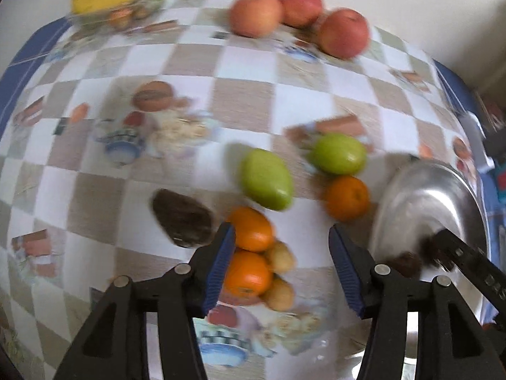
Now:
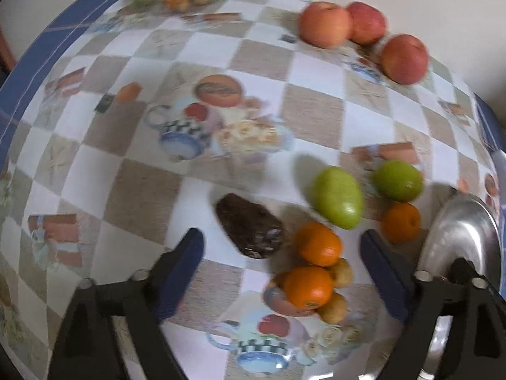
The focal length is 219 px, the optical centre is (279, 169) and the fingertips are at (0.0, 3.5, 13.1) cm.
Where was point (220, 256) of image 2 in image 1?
[162, 250]
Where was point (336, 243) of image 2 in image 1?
[266, 226]
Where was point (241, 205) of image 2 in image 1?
[169, 199]
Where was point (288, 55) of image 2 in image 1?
[218, 51]
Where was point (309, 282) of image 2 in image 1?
[240, 268]
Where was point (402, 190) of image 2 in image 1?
[341, 164]
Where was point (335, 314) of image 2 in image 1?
[278, 300]
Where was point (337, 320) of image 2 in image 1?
[286, 307]
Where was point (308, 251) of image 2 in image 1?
[236, 236]
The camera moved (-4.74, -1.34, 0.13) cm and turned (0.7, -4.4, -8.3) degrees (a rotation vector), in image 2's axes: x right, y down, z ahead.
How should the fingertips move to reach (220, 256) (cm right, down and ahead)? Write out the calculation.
Same point in image 1: (162, 250)
Lens distortion: too large to triangulate
Depth by eye ≈ 15.9 cm
Right of the camera ≈ -4.7 cm
Down from the camera ≈ 6.9 cm
Offset = (right, down, depth) - fingertips = (-4.7, 6.9, 15.9) - (0.0, 3.5, 13.1) = (-4.7, 3.4, 2.8) cm
Would the fingertips close on that exact spot? no
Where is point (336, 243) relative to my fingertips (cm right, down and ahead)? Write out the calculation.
Same point in image 1: (266, 226)
Lens distortion: too large to triangulate
Depth by eye ≈ 15.1 cm
Right of the camera ≈ 4.2 cm
Down from the camera ≈ 5.4 cm
Offset = (right, down, depth) - fingertips = (4.2, 5.4, 15.1) - (0.0, 3.5, 13.1) = (4.2, 1.9, 2.0) cm
Would the fingertips close on that exact spot? no
